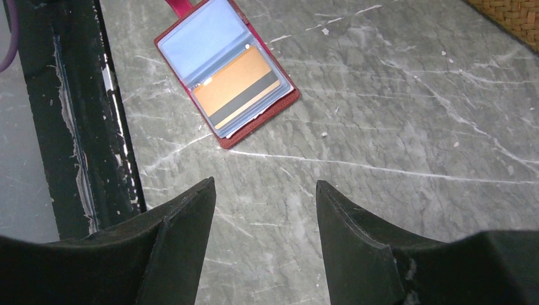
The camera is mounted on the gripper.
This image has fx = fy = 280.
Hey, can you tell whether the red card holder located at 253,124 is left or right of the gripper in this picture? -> left
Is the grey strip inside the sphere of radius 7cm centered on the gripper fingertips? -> no
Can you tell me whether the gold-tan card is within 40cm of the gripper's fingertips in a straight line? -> yes
